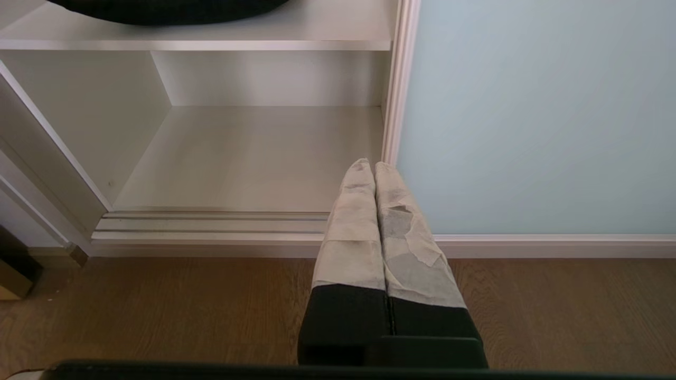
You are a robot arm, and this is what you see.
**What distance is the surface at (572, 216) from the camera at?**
84.1 cm.

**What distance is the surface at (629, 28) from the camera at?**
49.5 cm.

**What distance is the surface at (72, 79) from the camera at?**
77.2 cm.

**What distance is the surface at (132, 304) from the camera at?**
81.0 cm.

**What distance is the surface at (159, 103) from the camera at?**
113.1 cm.

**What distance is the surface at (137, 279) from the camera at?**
85.2 cm.

